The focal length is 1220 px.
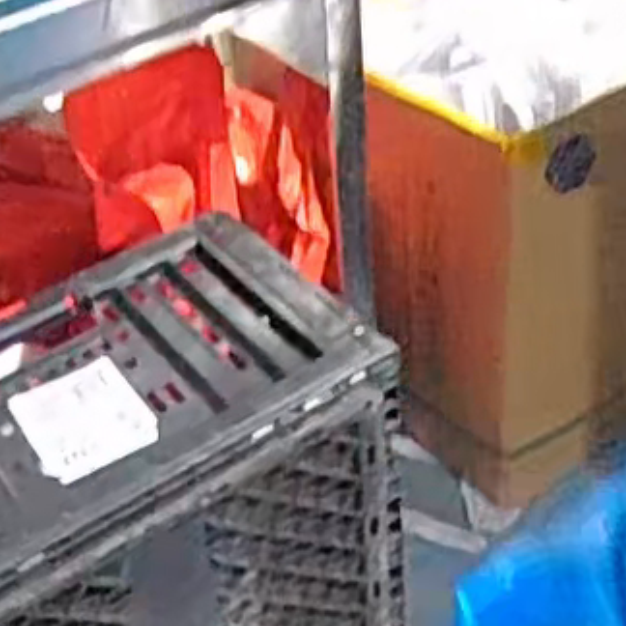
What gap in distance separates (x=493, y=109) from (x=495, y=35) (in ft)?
0.27

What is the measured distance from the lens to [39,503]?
768 millimetres

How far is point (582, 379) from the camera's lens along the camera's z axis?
1.33m

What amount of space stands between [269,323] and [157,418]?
0.340 ft

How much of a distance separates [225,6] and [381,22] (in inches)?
15.92

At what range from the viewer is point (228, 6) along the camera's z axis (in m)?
0.92

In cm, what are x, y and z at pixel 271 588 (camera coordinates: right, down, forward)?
(-3.1, 19.6, 89.3)

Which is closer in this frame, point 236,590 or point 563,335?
point 236,590

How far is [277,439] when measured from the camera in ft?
2.66

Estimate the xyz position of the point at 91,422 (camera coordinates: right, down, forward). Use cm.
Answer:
(-15.0, 7.4, 82.6)

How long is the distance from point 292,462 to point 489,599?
41.3 cm

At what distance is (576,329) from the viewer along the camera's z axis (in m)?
1.30

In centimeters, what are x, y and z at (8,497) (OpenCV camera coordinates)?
(-19.4, 11.8, 77.7)

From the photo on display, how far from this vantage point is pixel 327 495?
871 mm

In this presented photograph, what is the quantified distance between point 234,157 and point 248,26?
1.046 ft

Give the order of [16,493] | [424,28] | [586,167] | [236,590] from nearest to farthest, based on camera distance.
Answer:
[16,493] → [236,590] → [586,167] → [424,28]

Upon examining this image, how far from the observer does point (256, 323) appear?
2.820ft

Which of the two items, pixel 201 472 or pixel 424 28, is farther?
pixel 424 28

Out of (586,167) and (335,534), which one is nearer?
(335,534)

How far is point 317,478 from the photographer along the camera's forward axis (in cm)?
85.3

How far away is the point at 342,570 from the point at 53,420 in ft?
0.82

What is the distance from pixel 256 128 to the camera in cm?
129.3

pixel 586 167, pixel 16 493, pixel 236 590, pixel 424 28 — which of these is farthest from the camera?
pixel 424 28
